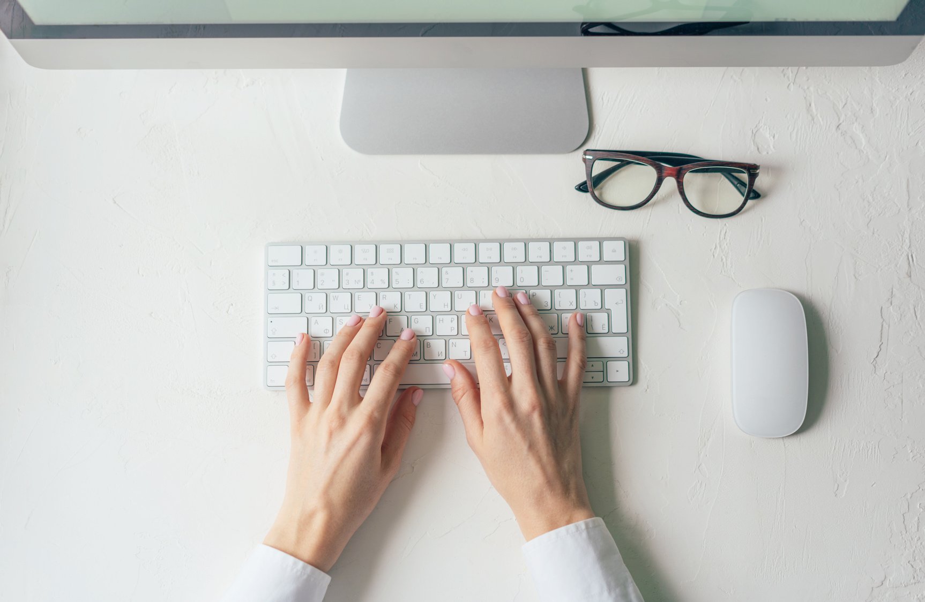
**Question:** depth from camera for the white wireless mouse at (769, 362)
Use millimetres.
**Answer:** Approximately 502 mm.

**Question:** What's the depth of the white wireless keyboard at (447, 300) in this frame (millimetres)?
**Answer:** Approximately 516 mm.

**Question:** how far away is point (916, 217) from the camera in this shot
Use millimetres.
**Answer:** Approximately 530 mm.

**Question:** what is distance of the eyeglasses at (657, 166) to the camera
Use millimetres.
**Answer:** Approximately 517 mm.

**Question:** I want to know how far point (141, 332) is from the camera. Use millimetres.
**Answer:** Approximately 526 mm.

